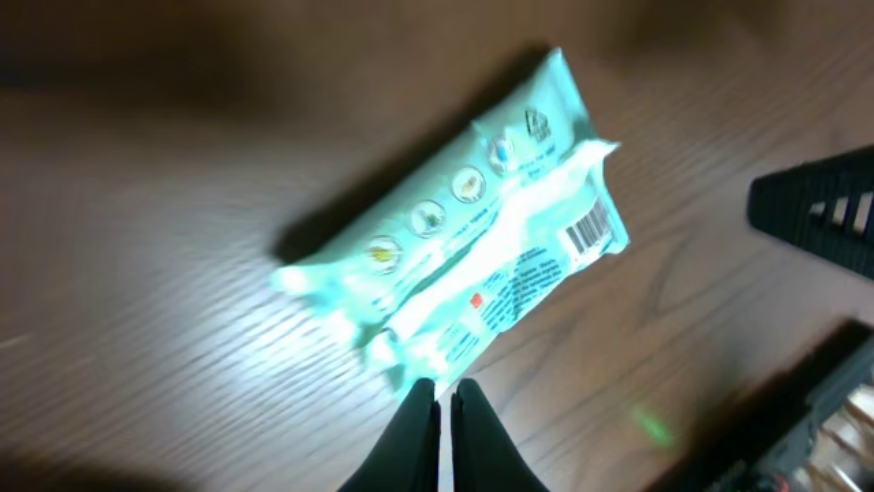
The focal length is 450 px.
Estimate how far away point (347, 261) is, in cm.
14.5
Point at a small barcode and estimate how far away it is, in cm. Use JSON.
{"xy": [590, 230], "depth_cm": 17.5}
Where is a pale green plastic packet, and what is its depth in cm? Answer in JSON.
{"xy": [499, 219], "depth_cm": 16.4}
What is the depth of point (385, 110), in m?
0.154
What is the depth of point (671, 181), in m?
0.231
